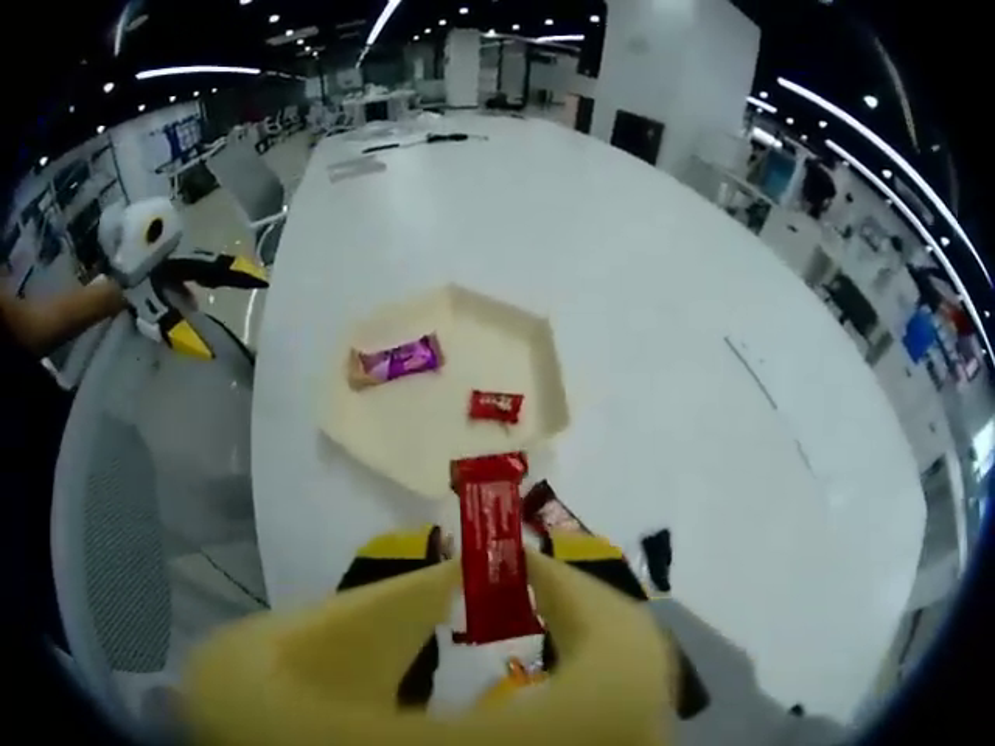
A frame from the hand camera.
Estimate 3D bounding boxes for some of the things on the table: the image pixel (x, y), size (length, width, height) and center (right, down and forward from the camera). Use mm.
- dark red snack packet: [495, 406], [42, 21, 20], [-2, 31, 271] mm

